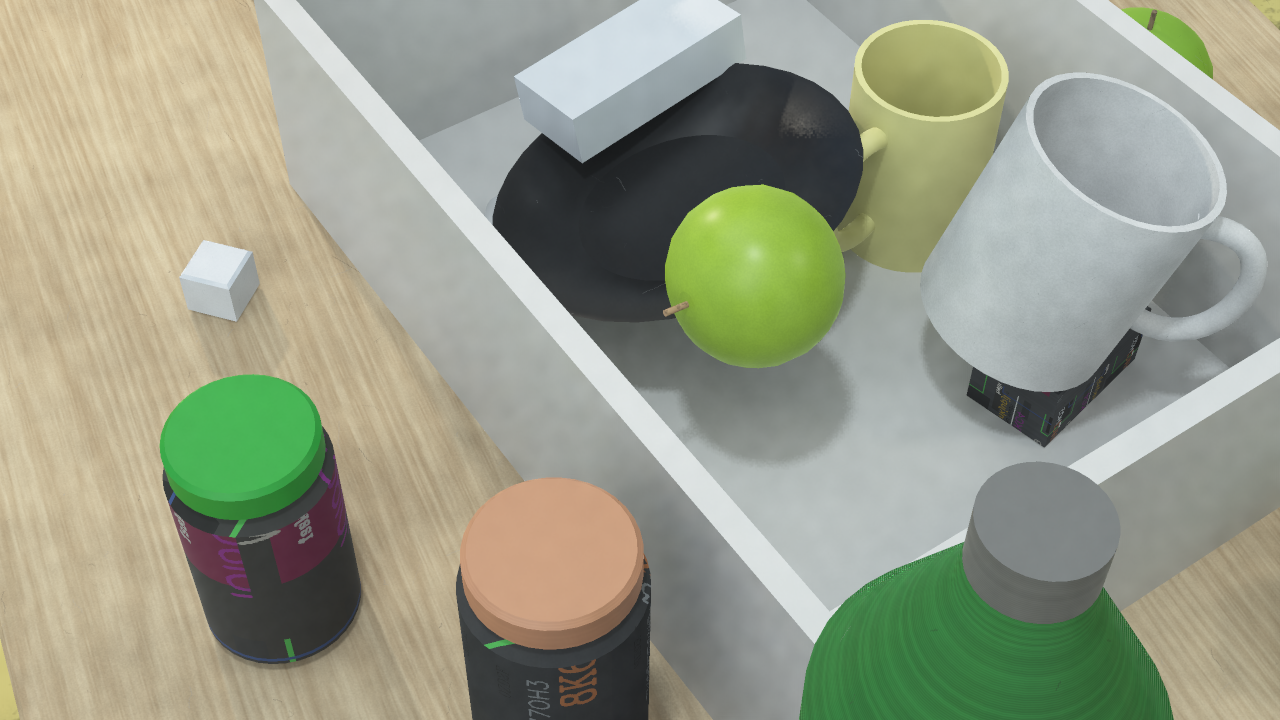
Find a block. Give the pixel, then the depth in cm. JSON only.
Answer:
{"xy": [628, 71], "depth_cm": 80.0}

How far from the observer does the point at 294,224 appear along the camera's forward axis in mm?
858

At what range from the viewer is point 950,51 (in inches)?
32.06

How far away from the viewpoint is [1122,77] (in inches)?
30.60

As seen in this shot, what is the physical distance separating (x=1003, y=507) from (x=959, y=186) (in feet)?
1.449

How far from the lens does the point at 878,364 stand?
80.2 centimetres

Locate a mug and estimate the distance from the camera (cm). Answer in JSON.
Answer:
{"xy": [915, 148], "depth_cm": 77.9}

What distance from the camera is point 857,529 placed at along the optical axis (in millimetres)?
745

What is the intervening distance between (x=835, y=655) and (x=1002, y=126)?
488mm

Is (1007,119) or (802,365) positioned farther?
(1007,119)

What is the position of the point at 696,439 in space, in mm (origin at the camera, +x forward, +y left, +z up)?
(774, -24, -34)

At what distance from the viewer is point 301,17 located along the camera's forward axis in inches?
30.31

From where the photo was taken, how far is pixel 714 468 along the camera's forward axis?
764 millimetres

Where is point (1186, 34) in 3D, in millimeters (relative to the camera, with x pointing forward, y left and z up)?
(853, -256, 153)

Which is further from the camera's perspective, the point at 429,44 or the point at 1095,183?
the point at 429,44

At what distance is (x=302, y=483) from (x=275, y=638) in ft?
0.273

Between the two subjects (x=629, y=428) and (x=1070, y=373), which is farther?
(x=1070, y=373)

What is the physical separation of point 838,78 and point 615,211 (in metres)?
0.183

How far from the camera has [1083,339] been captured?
71.0cm
